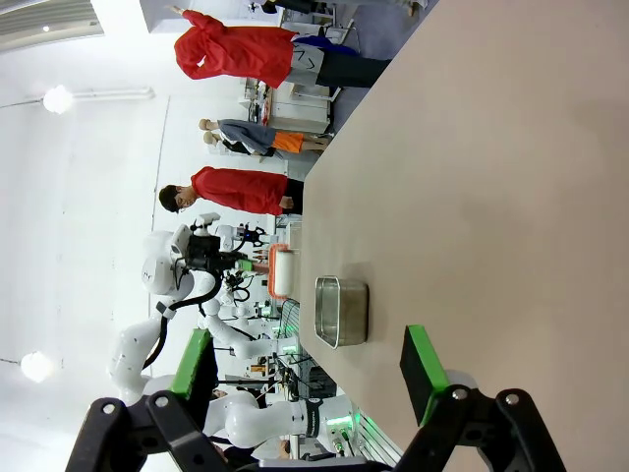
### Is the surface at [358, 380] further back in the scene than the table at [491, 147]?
yes

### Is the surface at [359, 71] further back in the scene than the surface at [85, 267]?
no

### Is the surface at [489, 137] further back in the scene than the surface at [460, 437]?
yes

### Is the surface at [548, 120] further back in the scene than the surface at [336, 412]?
no

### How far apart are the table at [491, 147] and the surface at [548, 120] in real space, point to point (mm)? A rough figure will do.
approx. 77mm

